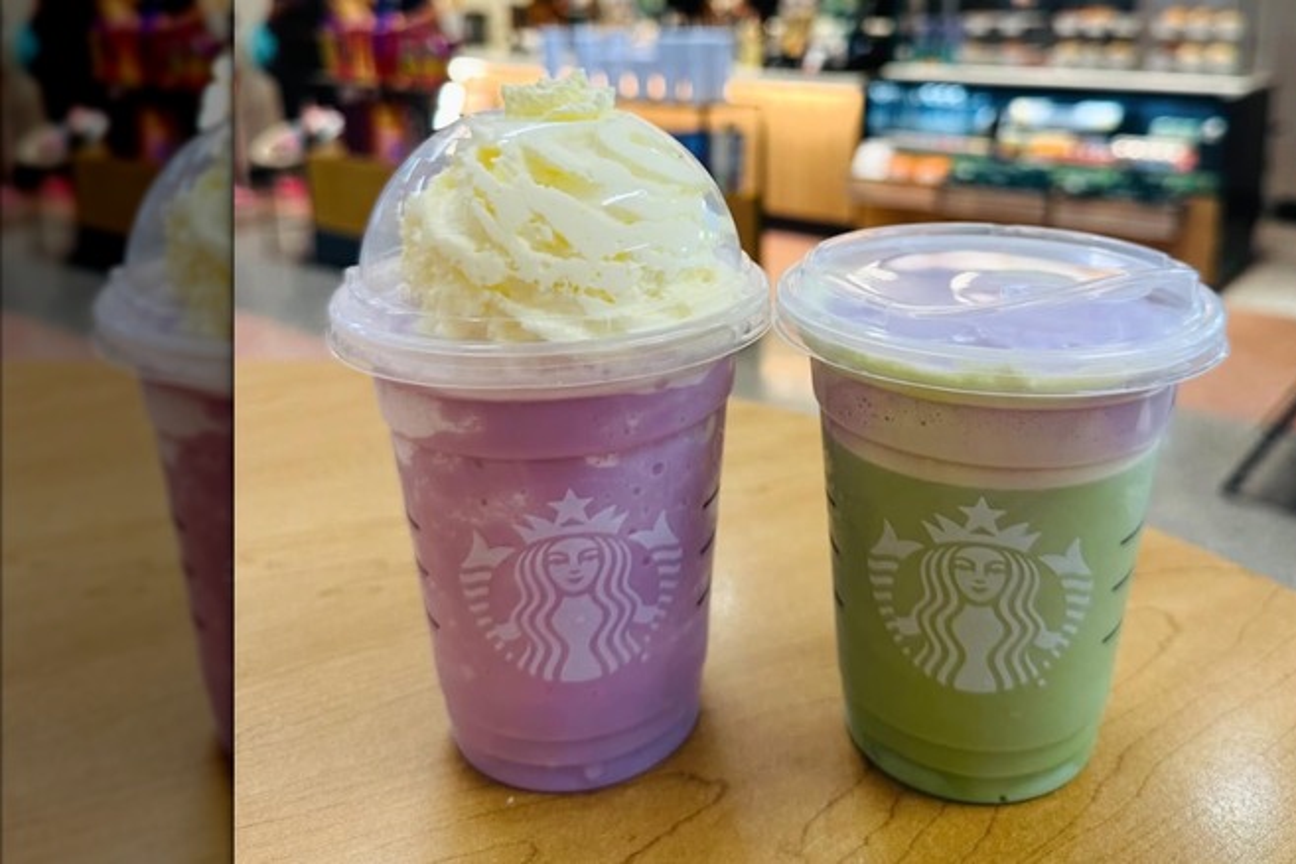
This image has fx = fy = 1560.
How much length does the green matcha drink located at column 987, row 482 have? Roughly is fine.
Judging from the image, the green matcha drink located at column 987, row 482 is about 129 mm long.
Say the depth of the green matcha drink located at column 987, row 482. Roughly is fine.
Looking through the camera, the green matcha drink located at column 987, row 482 is about 340 mm away.
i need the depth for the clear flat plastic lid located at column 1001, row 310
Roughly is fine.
The camera is separated from the clear flat plastic lid located at column 1001, row 310 by 354 mm.
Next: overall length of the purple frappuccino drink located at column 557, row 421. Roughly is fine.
Judging from the image, the purple frappuccino drink located at column 557, row 421 is about 157 mm long.
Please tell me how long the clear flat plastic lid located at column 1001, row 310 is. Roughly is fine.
Taking its longest dimension, the clear flat plastic lid located at column 1001, row 310 measures about 101 mm.
